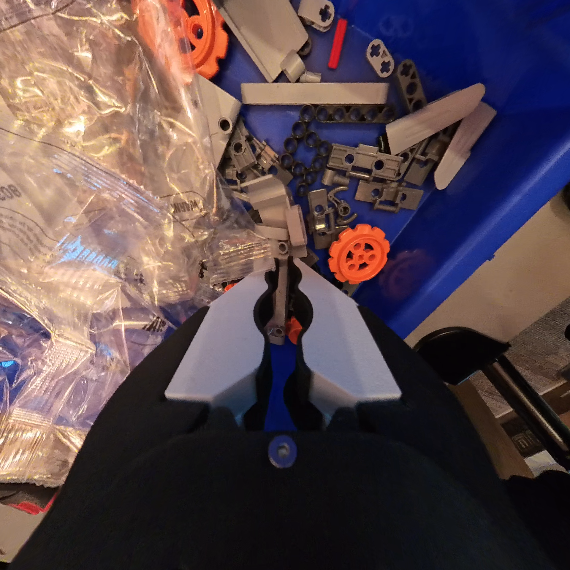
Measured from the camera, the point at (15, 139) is 101 millimetres away.
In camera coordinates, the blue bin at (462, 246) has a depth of 112 millimetres.
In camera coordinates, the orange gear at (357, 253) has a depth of 151 millimetres.
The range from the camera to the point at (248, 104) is 120 millimetres.
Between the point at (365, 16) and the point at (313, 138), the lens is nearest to the point at (365, 16).
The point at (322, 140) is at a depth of 125 millimetres.
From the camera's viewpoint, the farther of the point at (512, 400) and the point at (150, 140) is the point at (512, 400).
